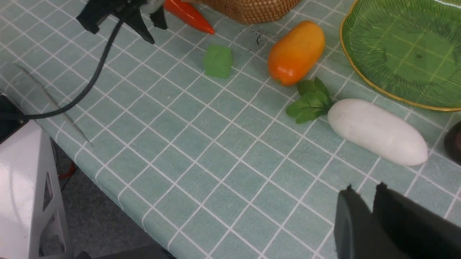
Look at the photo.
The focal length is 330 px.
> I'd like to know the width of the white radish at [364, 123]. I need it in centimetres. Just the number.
5.2
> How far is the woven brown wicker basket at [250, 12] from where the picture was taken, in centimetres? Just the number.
54.3
